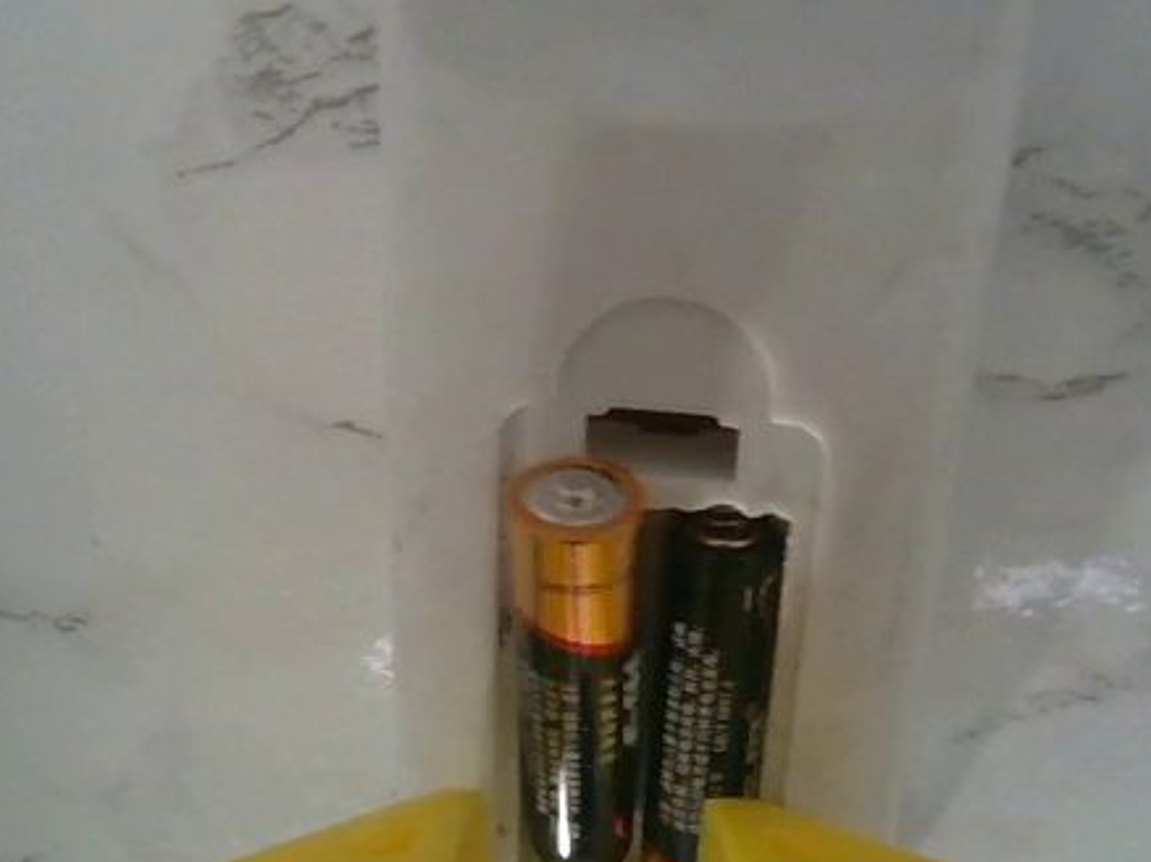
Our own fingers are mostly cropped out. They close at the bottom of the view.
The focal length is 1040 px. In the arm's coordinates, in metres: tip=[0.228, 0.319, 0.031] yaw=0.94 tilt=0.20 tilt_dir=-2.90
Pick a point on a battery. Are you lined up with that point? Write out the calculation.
Battery: at (710, 700)
Spot straight below the gripper: (597, 846)
Error right in the picture ≈ 0.010 m
Error up in the picture ≈ 0.016 m
Picture right, in the arm's axes = (cos(yaw), sin(yaw)) = (cos(0.94), sin(0.94)) = (0.590, 0.808)
Picture up, in the arm's axes = (-sin(yaw), cos(yaw)) = (-0.808, 0.590)
Move = error right × picture right + error up × picture up = 0.010 × (0.590, 0.808) + 0.016 × (-0.808, 0.590) = (-0.007, 0.018) m
Target = tip + move = (0.228, 0.319) + (-0.007, 0.018) = (0.221, 0.337) m
Distance to move = √((-0.007)² + 0.018²) = 0.019 m
Lined up (within 0.02 m)? 0.019 < 0.02, so yes
